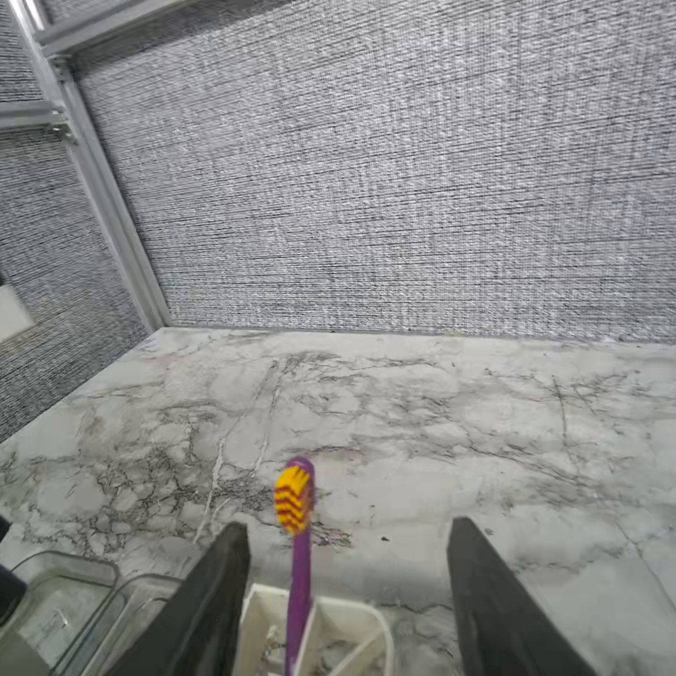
**Question:** State the distance between the gripper fingertips and the toothbrush. In cm, please.
**Answer:** approx. 6.2 cm

